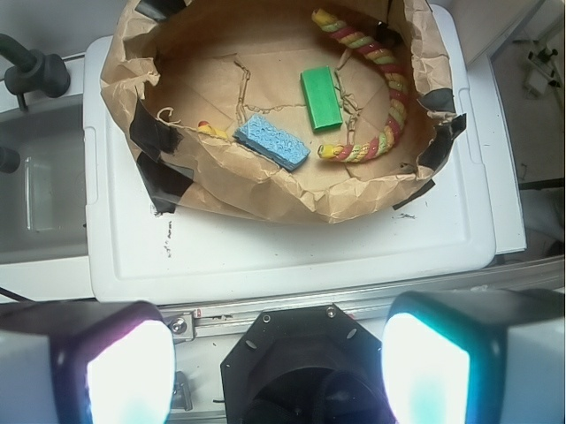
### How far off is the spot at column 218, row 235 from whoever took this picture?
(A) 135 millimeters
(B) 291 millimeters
(B)

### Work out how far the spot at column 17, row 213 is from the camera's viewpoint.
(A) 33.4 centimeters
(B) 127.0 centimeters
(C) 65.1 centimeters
(A)

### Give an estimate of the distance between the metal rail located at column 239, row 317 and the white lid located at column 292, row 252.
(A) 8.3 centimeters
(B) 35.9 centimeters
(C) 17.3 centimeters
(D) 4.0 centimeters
(A)

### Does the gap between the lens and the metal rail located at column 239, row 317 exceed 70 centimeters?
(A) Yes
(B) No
(B)

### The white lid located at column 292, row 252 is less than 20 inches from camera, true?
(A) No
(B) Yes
(B)

